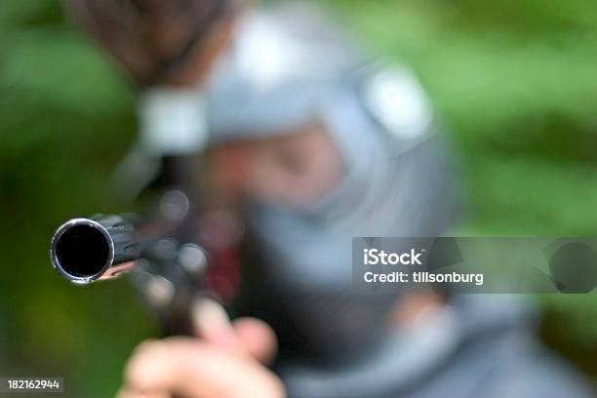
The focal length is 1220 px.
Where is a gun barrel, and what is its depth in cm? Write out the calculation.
Location: (94, 248)
Edge pixels: (50, 257), (136, 240)
Size in pixels = √((136 − 50)² + (257 − 240)²) = 88 px
Real size ≈ 3.2 cm
Distance = focal length × real size ÷ size in pixels = 1220 × 3.2 ÷ 88 = 44.4 cm
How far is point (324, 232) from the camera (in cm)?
66.3
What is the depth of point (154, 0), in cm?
64.5
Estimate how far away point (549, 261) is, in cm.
62.8
